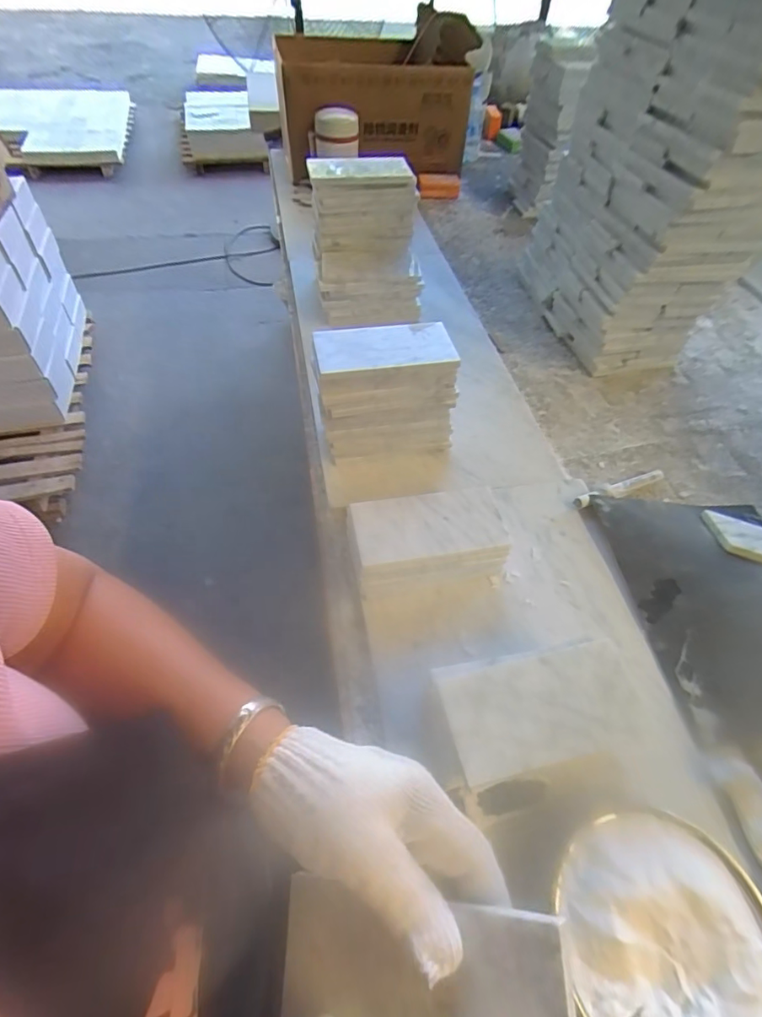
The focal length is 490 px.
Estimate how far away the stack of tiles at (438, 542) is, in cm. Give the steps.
Edges: (353, 557), (506, 531)
True size ≈ 16.0 cm
Apparent size = √((506 - 353)² + (557 - 531)²) = 155 px
Depth = focal length × true size / apparent size = 490 × 16.0 / 155 = 50.6 cm
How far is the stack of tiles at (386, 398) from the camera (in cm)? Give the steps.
Edges: (314, 364), (460, 364)
True size ≈ 17.1 cm
Apparent size = 460 - 314 = 146 px
Depth = focal length × true size / apparent size = 490 × 17.1 / 146 = 57.4 cm
